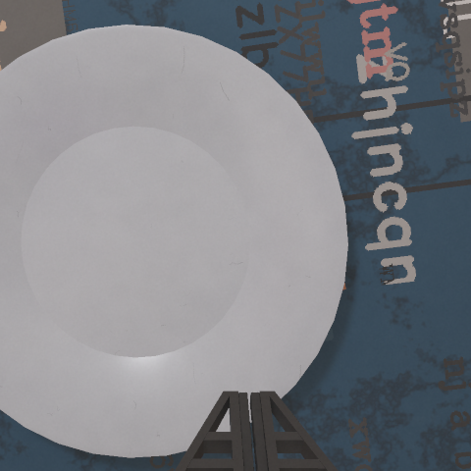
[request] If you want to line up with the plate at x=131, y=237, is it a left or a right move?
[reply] Left.
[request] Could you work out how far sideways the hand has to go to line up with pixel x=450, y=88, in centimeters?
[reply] Right 9.7 centimeters.
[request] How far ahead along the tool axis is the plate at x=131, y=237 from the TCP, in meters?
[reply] Approx. 0.117 meters.
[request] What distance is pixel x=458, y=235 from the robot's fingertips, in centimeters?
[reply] Approx. 15.6 centimeters.
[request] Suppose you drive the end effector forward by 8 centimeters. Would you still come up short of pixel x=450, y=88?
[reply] Yes.
